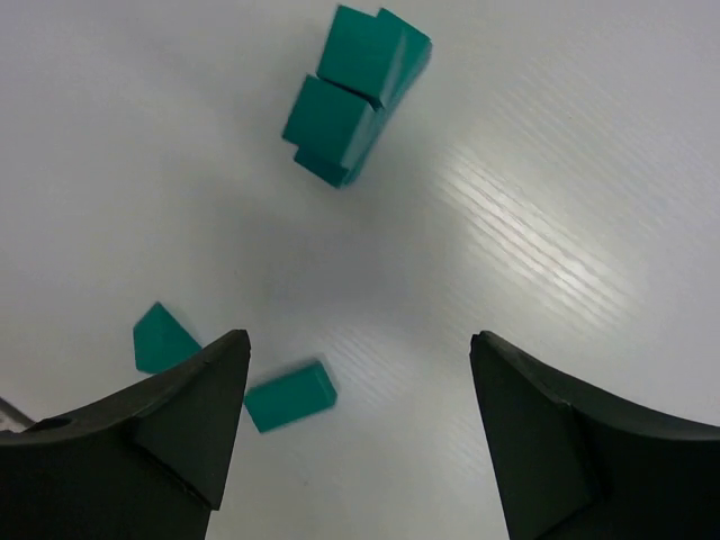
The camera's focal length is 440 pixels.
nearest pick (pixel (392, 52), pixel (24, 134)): Pixel (392, 52).
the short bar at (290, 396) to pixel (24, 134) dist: 21 cm.
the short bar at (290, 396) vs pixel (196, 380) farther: The short bar at (290, 396).
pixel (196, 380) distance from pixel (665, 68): 25 cm.
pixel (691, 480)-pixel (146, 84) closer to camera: Pixel (691, 480).
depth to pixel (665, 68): 21 cm.
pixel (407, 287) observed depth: 24 cm.
